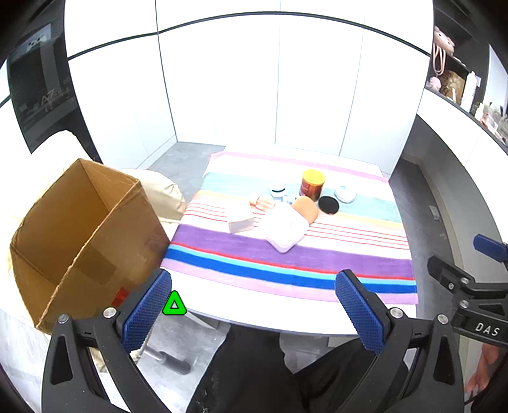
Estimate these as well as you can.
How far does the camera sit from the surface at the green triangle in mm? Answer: 309 mm
